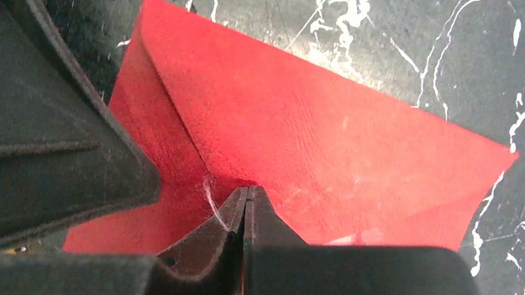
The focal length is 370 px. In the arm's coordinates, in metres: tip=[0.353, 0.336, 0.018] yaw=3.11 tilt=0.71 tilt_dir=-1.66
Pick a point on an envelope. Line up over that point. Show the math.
Envelope: at (375, 175)
Spot straight below the gripper: (245, 192)
Offset right in the image ≈ 0.056 m
Offset up in the image ≈ 0.006 m
Image right, in the arm's axes = (cos(yaw), sin(yaw)) = (cos(3.11), sin(3.11)) = (-1.000, 0.032)
Image up, in the arm's axes = (-sin(yaw), cos(yaw)) = (-0.032, -1.000)
Move = offset right · image right + offset up · image up = 0.056 · (-1.000, 0.032) + 0.006 · (-0.032, -1.000) = (-0.056, -0.004) m
New position = tip + move = (0.353, 0.336) + (-0.056, -0.004) = (0.297, 0.332) m
Length of the move = √((-0.056)² + (-0.004)²) = 0.056 m
Lined up already (within 0.02 m)? 0.056 ≥ 0.02, so no
